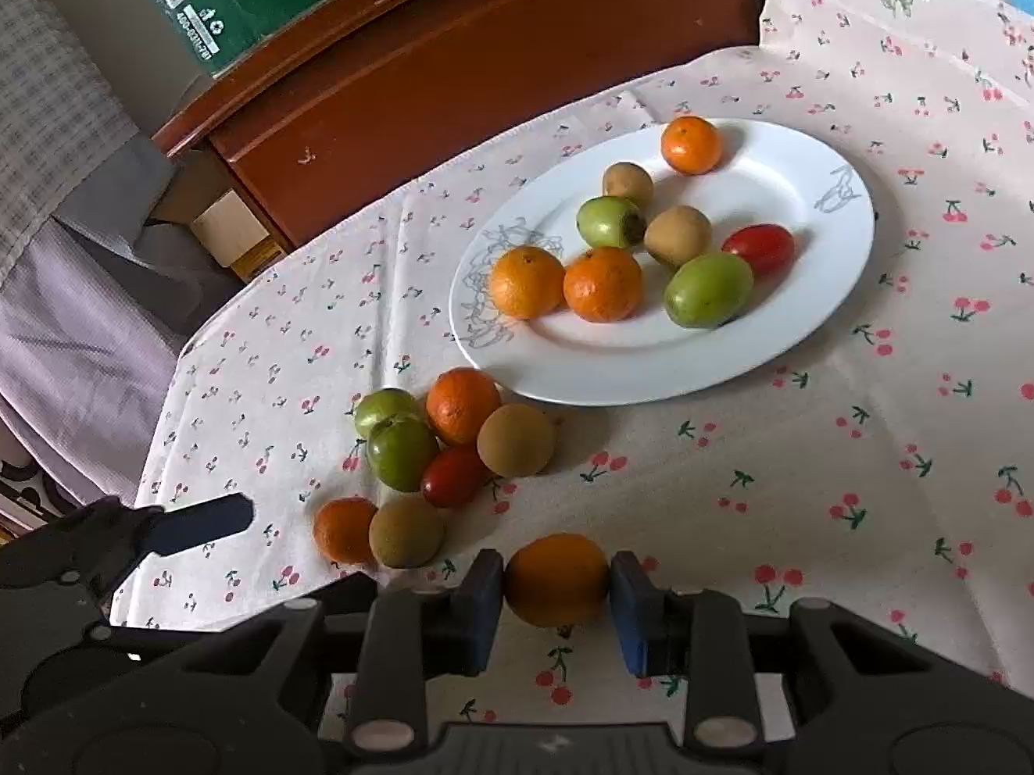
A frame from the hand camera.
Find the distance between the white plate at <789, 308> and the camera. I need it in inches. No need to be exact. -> 8 in
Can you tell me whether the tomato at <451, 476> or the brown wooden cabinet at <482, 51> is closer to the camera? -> The tomato
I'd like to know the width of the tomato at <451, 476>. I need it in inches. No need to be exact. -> 1 in
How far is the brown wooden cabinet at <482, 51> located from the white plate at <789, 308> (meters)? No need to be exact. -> 0.31 m
